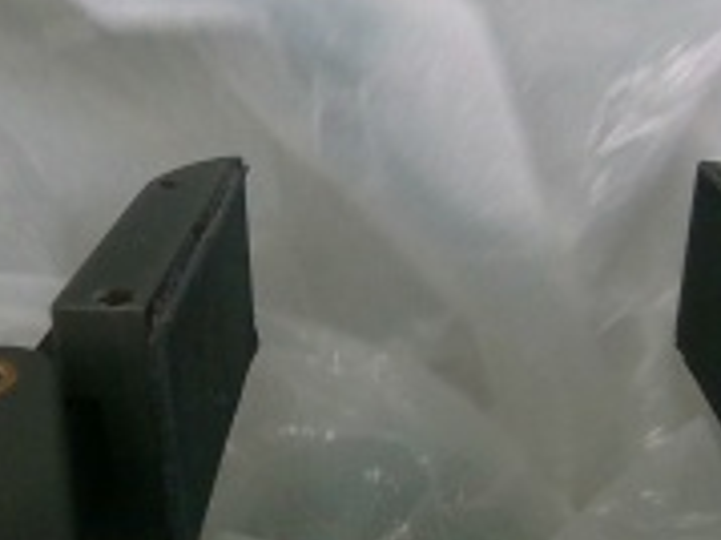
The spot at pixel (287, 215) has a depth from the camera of 10 inches.
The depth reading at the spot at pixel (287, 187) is 10 inches.
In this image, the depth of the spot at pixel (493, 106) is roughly 10 inches.
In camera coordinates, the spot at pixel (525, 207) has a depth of 10 inches.
